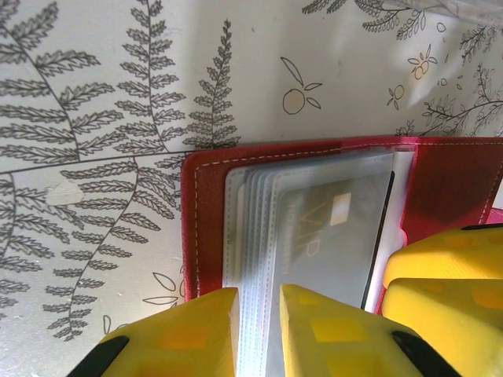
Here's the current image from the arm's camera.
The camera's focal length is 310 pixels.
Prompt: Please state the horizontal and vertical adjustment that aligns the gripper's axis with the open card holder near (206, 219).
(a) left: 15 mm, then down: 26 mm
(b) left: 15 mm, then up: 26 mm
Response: b

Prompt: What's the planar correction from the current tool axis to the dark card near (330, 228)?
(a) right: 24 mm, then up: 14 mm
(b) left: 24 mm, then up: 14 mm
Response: a

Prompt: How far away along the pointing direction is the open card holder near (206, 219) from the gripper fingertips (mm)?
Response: 5 mm

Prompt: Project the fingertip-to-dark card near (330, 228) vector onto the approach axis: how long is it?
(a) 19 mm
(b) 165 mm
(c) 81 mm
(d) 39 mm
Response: a

